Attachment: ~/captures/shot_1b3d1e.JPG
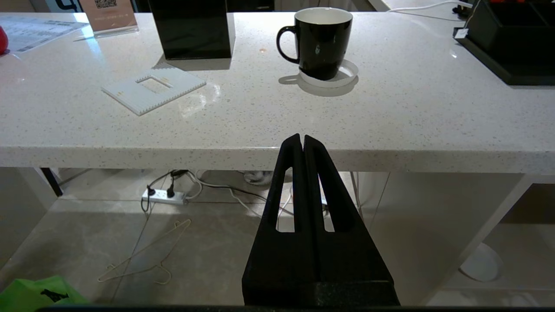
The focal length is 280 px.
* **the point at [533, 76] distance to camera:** 483 mm
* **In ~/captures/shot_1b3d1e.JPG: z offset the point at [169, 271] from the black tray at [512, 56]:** 530 mm
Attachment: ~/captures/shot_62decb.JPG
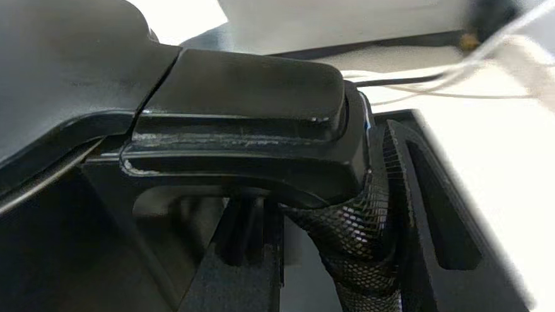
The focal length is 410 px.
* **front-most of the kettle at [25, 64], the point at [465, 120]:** the kettle at [25, 64]
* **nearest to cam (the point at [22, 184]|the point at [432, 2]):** the point at [22, 184]
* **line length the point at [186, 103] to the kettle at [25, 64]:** 40 mm
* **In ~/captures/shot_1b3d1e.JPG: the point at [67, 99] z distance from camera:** 474 mm
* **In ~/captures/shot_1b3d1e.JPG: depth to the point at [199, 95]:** 478 mm
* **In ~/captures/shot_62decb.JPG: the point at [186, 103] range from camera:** 76 mm
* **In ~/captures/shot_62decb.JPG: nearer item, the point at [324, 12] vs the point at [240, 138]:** the point at [240, 138]
